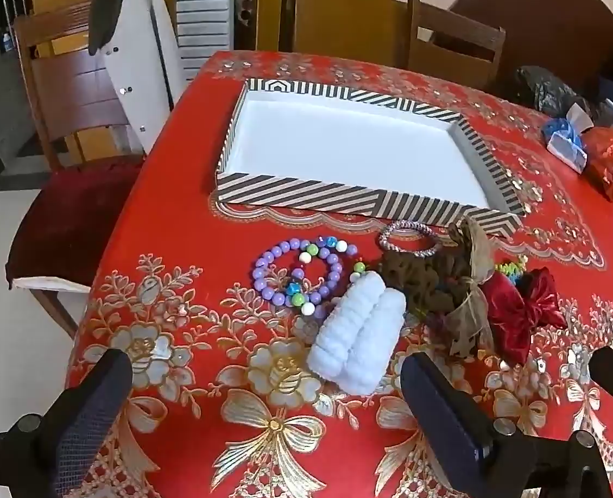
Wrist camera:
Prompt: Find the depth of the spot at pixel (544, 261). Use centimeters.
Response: Roughly 33.3 centimeters.

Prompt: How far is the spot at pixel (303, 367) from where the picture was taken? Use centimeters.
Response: The depth is 21.9 centimeters.

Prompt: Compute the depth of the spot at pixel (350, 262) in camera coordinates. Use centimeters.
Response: Depth: 28.1 centimeters.

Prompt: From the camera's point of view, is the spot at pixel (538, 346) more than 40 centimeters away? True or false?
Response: false

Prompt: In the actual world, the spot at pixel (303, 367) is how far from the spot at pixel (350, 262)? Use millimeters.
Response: Just about 101 millimeters.

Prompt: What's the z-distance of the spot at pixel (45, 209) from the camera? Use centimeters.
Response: Approximately 67.2 centimeters.

